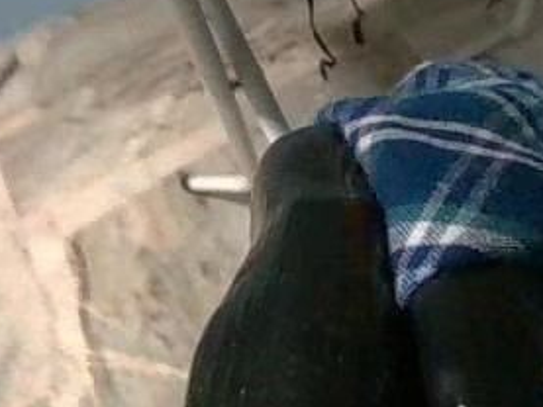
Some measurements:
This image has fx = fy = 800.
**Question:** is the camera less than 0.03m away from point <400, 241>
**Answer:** No.

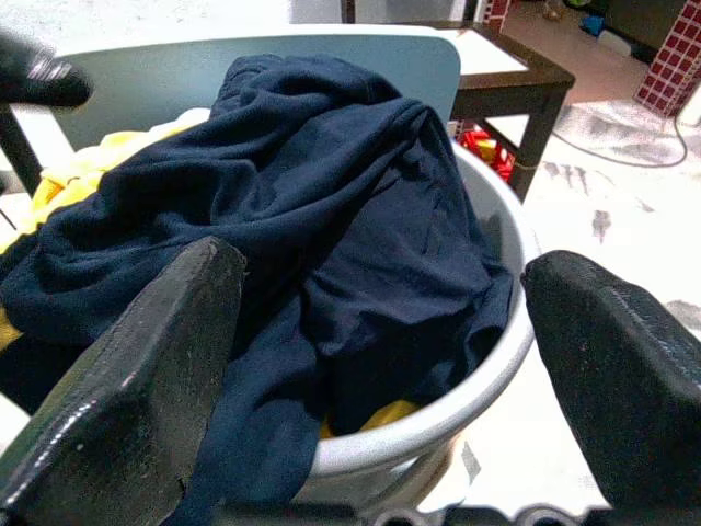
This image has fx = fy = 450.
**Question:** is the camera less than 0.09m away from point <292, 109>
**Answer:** No.

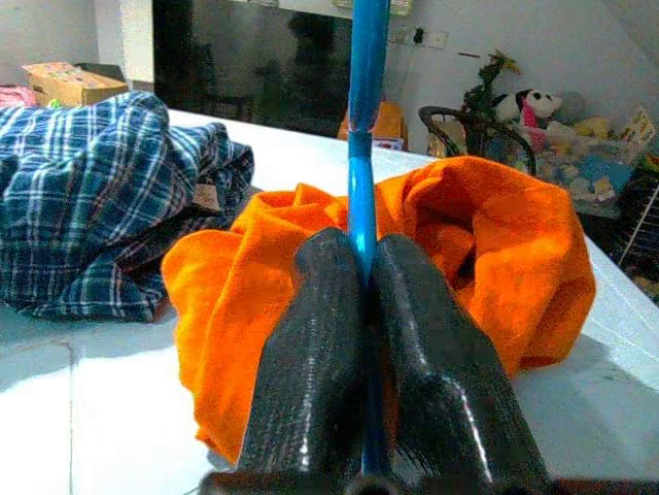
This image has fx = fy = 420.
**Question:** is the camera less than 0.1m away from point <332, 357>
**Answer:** Yes.

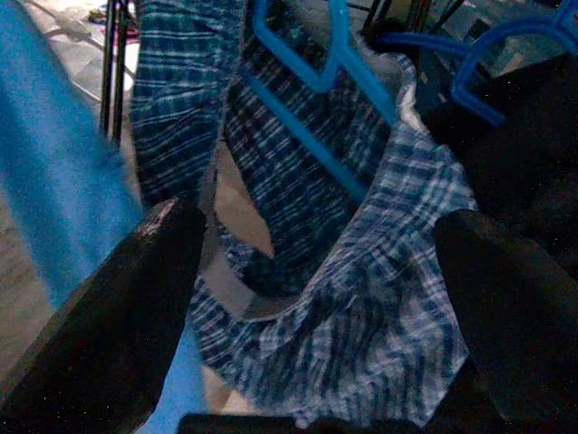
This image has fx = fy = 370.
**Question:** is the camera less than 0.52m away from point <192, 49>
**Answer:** Yes.

